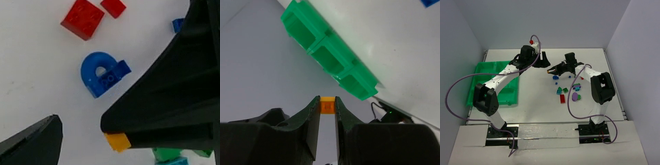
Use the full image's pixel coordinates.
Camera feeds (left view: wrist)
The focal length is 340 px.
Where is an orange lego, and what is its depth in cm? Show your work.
Pixel: (118, 141)
Edges: (108, 142), (130, 142)
Apparent size = 130 − 108 = 22 px
Actual size ≈ 1.4 cm
Distance from the camera = focal length × actual size ÷ apparent size = 340 × 1.4 ÷ 22 = 21.6 cm
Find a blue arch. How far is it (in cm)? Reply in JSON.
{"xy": [103, 72], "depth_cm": 35.6}
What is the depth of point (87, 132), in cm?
35.0
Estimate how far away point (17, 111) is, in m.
0.32
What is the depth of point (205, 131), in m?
0.22
